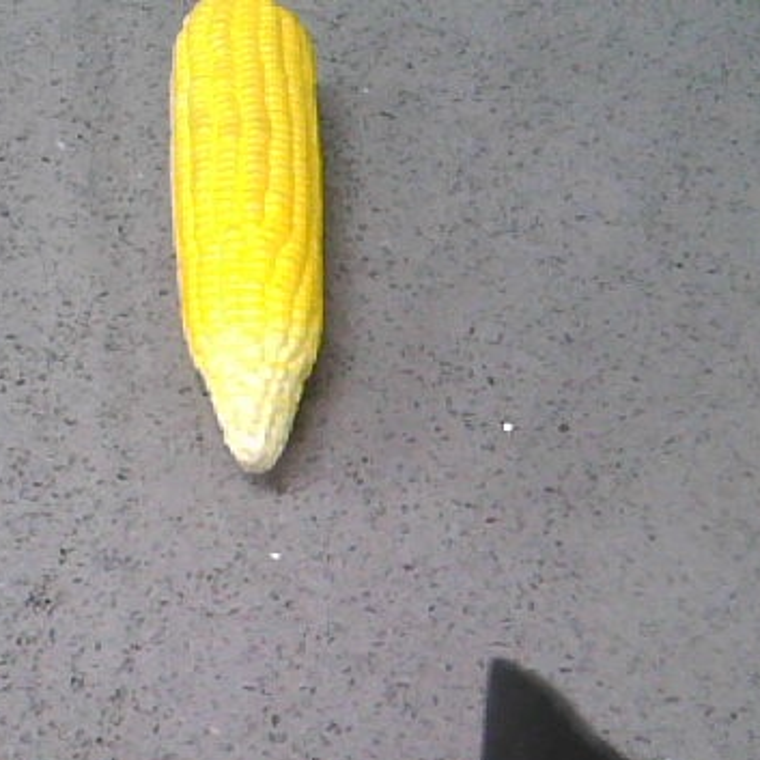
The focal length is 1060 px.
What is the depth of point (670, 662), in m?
0.29
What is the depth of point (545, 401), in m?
0.34
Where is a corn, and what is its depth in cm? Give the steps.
Position in the image: (246, 141)
Endpoints: (175, 236), (321, 236)
Apparent size = 321 - 175 = 146 px
Real size ~ 4.5 cm
Distance = focal length * real size / apparent size = 1060 * 4.5 / 146 = 32.7 cm
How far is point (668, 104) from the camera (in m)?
0.42
